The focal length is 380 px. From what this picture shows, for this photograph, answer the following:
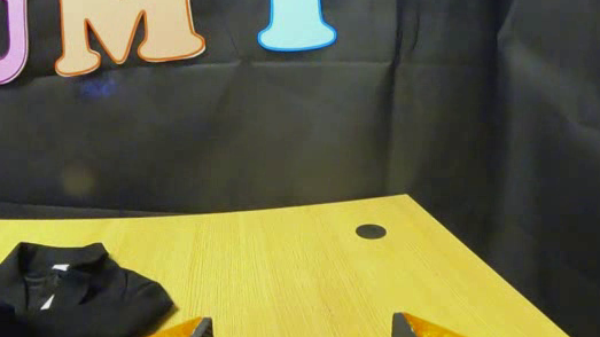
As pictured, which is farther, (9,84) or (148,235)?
(9,84)

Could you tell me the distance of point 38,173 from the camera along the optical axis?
2.575 ft

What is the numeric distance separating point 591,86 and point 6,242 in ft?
3.986

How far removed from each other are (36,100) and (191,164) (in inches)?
17.36

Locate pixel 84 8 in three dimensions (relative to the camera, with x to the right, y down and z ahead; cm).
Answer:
(-48.7, -42.3, 68.8)

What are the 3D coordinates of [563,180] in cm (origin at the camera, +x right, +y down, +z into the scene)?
(56.7, 2.1, 66.8)

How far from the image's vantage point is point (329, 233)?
2.103 ft

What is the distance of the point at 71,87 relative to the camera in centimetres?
74.1

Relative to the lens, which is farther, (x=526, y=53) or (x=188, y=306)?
(x=526, y=53)

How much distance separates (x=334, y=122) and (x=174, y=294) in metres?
0.515

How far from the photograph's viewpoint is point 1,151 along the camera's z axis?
752 millimetres

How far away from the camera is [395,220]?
0.677 meters

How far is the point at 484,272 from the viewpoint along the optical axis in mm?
491

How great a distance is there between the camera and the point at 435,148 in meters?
0.836

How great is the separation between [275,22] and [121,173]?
519mm

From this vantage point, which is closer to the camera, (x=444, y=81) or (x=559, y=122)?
(x=559, y=122)

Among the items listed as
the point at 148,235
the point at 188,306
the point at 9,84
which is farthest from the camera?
the point at 9,84

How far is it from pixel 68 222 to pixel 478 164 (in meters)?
0.960

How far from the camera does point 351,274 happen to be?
51.6cm

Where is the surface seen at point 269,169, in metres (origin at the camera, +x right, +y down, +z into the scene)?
(-0.067, 0.000, 0.829)

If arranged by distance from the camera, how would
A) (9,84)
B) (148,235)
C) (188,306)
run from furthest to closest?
(9,84) > (148,235) > (188,306)

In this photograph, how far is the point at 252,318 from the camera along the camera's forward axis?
42.4 centimetres

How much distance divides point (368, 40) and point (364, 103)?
0.155m
